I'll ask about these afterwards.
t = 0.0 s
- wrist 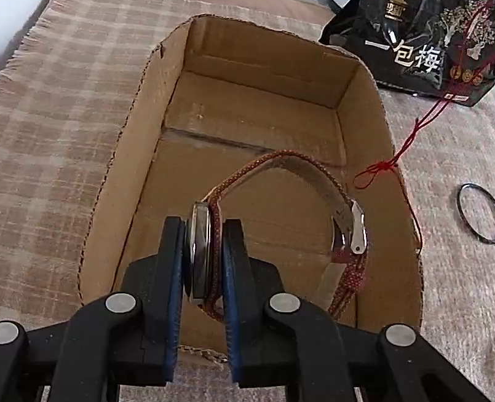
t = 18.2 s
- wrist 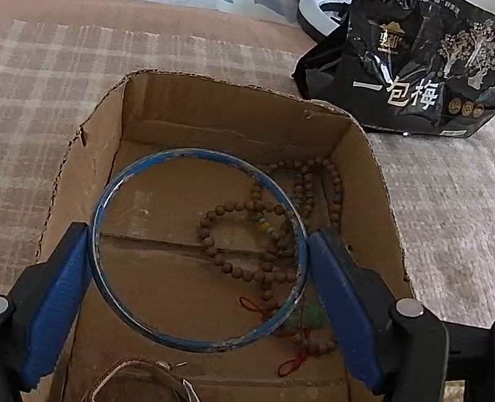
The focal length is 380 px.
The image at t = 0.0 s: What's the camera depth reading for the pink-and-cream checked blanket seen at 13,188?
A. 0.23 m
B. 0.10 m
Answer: A
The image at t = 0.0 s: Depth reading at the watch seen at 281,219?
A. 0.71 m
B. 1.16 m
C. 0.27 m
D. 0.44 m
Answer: C
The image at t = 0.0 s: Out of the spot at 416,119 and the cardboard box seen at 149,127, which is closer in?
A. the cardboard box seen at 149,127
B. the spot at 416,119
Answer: A
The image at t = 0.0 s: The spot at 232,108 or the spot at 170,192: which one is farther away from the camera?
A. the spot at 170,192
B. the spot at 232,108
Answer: B
